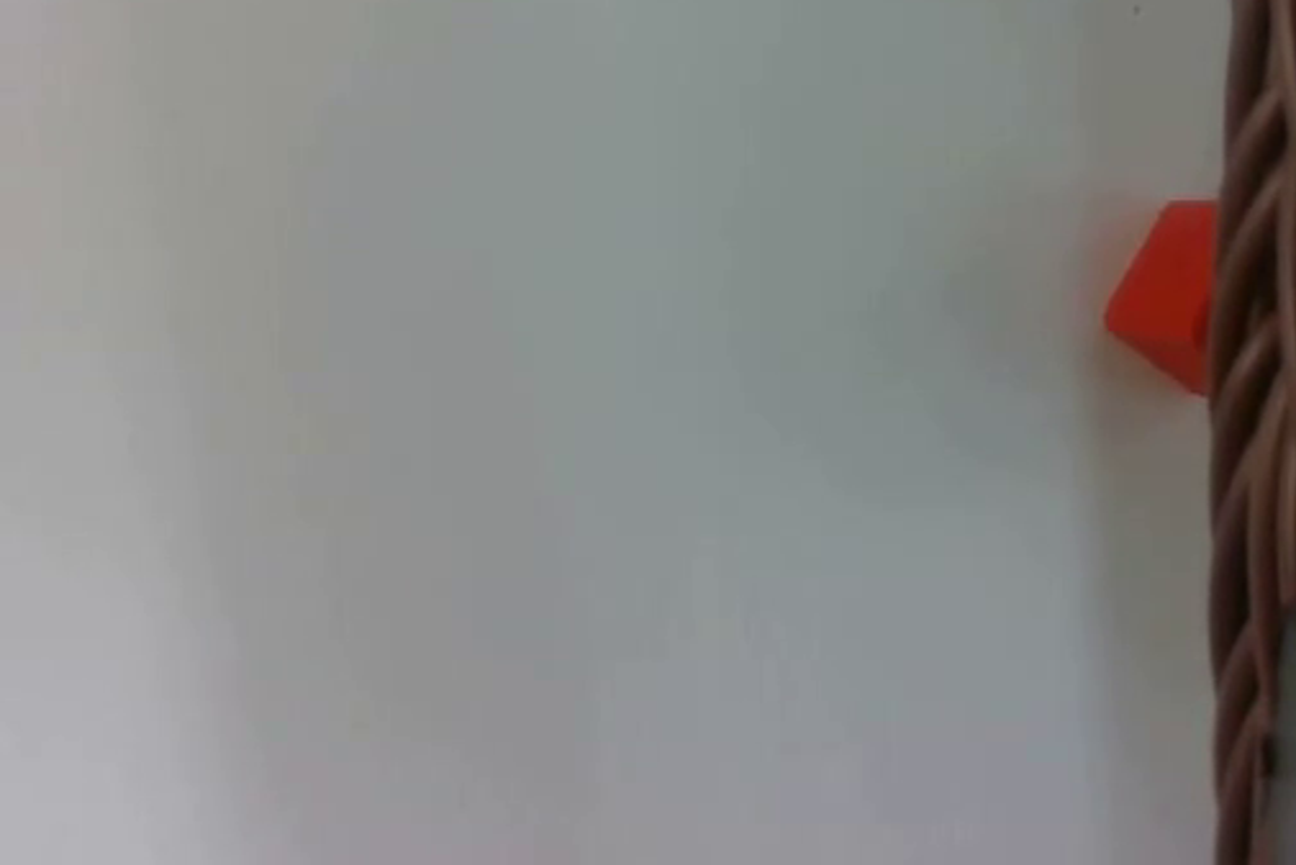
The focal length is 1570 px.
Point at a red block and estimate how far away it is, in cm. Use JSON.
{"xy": [1161, 301], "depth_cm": 30.5}
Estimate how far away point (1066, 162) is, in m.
0.315
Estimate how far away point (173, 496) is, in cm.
25.5
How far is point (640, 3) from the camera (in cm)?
28.3
